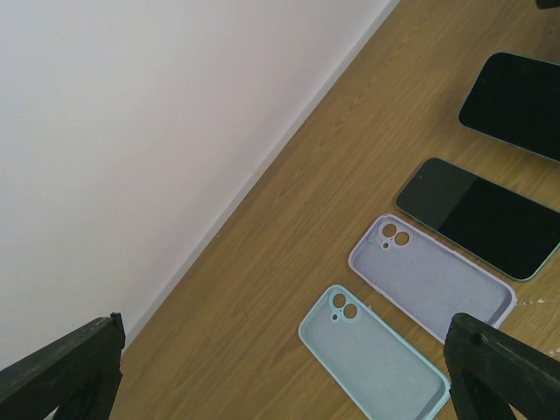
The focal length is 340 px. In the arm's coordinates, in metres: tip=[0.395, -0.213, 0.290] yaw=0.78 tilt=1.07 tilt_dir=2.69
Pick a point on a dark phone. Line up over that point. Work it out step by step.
Dark phone: at (510, 231)
Where the gripper would land: (449, 386)
Error right in the picture ≈ 0.084 m
Error up in the picture ≈ 0.123 m
Picture right, in the arm's axes = (cos(yaw), sin(yaw)) = (cos(0.78), sin(0.78)) = (0.711, 0.703)
Picture up, in the arm's axes = (-sin(yaw), cos(yaw)) = (-0.703, 0.711)
Move = error right * picture right + error up * picture up = 0.084 * (0.711, 0.703) + 0.123 * (-0.703, 0.711) = (-0.027, 0.147) m
Goal = tip + move = (0.395, -0.213) + (-0.027, 0.147) = (0.368, -0.066) m
Length of the move = sqrt((-0.027)^2 + 0.147^2) = 0.149 m
Already lined up (within 0.02 m)? 0.149 >= 0.02, so no
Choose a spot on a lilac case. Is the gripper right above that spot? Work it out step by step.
Lilac case: at (432, 283)
Where the gripper would land: (449, 386)
Error right in the picture ≈ 0.007 m, ignoring height (the point only appears left of the landing spot because of the viewpoint)
Error up in the picture ≈ 0.091 m
Picture right, in the arm's axes = (cos(yaw), sin(yaw)) = (cos(0.78), sin(0.78)) = (0.711, 0.703)
Picture up, in the arm's axes = (-sin(yaw), cos(yaw)) = (-0.703, 0.711)
Move = error right * picture right + error up * picture up = 0.007 * (0.711, 0.703) + 0.091 * (-0.703, 0.711) = (-0.059, 0.070) m
Goal = tip + move = (0.395, -0.213) + (-0.059, 0.070) = (0.336, -0.143) m
Length of the move = sqrt((-0.059)^2 + 0.070^2) = 0.092 m
Lined up (within 0.02 m)? 0.092 >= 0.02, so no
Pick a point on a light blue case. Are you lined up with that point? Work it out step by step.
Light blue case: at (381, 372)
Where the gripper would land: (449, 386)
Error right in the picture ≈ -0.058 m
Error up in the picture ≈ 0.015 m
Picture right, in the arm's axes = (cos(yaw), sin(yaw)) = (cos(0.78), sin(0.78)) = (0.711, 0.703)
Picture up, in the arm's axes = (-sin(yaw), cos(yaw)) = (-0.703, 0.711)
Move = error right * picture right + error up * picture up = -0.058 * (0.711, 0.703) + 0.015 * (-0.703, 0.711) = (-0.052, -0.030) m
Goal = tip + move = (0.395, -0.213) + (-0.052, -0.030) = (0.343, -0.243) m
Length of the move = sqrt((-0.052)^2 + (-0.030)^2) = 0.060 m
Lined up (within 0.02 m)? 0.060 >= 0.02, so no
